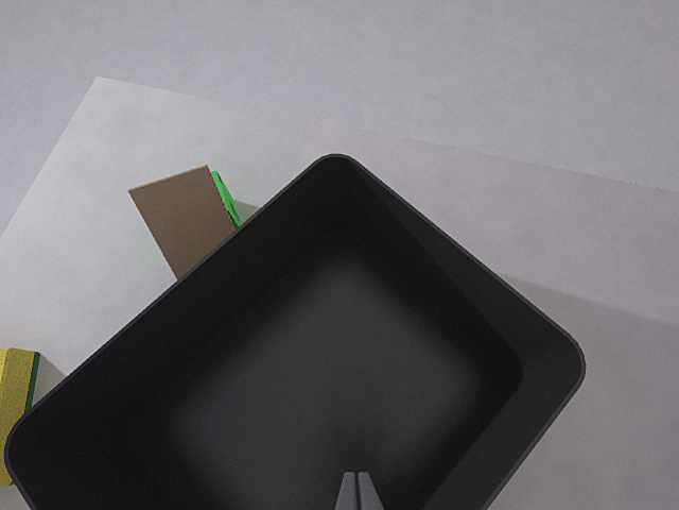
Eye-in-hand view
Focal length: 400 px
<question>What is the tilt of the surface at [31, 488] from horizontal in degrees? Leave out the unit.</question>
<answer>89</answer>
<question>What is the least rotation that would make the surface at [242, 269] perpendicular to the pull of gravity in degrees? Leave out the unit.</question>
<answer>90</answer>
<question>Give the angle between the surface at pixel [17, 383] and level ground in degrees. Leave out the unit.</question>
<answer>90</answer>
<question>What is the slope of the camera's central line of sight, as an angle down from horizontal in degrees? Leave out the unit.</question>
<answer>69</answer>
